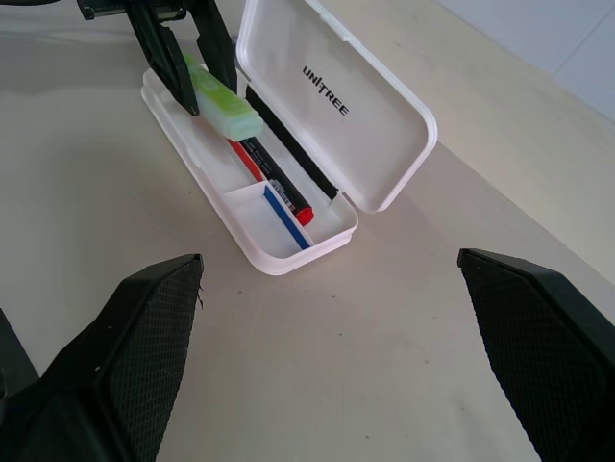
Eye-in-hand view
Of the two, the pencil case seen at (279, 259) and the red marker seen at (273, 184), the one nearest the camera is the pencil case.
